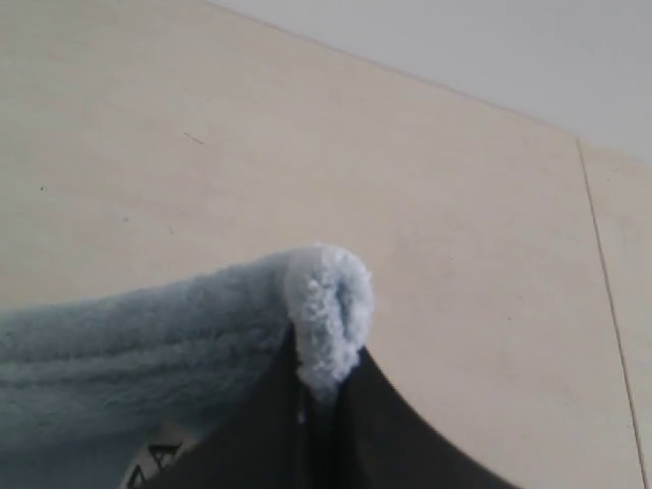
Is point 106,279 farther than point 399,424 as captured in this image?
Yes

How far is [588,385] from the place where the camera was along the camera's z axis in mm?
466

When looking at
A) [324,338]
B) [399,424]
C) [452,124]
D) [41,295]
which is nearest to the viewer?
[399,424]

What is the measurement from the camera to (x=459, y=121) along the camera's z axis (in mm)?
649

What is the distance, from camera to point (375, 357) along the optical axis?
0.42 m

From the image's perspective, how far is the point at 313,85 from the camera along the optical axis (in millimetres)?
612

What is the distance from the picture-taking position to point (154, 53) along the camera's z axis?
56.9cm

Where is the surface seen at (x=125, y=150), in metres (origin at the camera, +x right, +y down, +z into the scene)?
(-0.189, -0.071, 0.480)

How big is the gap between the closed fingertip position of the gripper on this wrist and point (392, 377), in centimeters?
31.6

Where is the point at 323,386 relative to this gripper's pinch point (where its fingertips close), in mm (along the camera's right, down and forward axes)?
(0, -2, -28)

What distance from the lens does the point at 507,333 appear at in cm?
47.4

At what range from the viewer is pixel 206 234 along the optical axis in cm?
44.6

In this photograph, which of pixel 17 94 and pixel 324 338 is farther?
pixel 17 94

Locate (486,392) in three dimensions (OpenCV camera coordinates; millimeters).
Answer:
(138, 143, 431)

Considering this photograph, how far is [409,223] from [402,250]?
36 millimetres

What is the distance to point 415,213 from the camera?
20.97 inches

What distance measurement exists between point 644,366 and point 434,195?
0.26 metres

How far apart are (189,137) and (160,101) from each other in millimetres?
57

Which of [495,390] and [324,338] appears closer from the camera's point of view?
[324,338]

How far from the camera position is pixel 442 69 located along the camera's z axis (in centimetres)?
65.6

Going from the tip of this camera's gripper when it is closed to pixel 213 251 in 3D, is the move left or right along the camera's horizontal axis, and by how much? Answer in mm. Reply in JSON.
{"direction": "left", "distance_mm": 97}

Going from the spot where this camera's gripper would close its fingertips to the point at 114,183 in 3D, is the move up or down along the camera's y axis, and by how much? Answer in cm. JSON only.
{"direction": "up", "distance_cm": 6.9}

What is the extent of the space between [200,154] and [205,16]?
235 mm

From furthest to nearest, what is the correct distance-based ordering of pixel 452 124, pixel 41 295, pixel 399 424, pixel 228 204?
pixel 452 124, pixel 228 204, pixel 41 295, pixel 399 424

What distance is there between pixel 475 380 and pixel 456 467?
402 millimetres

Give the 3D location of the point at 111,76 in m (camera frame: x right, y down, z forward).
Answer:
(-0.224, -0.156, 0.531)

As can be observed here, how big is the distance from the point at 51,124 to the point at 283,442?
493 millimetres
